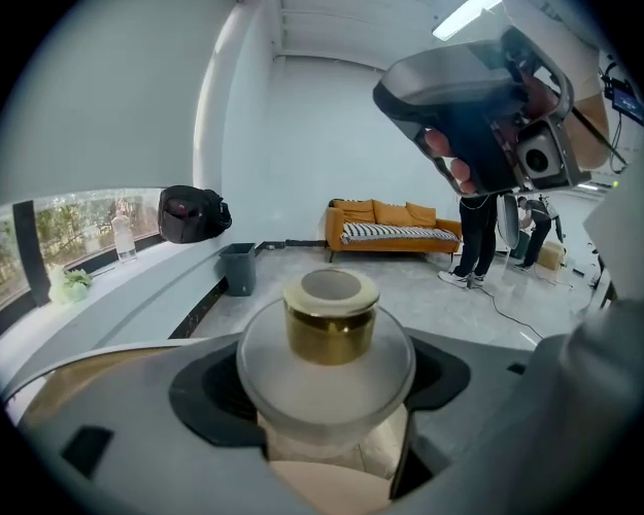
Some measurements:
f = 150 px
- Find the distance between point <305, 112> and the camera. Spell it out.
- One hundred fifty-nine centimetres.
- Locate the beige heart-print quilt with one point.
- Beige heart-print quilt not visible.
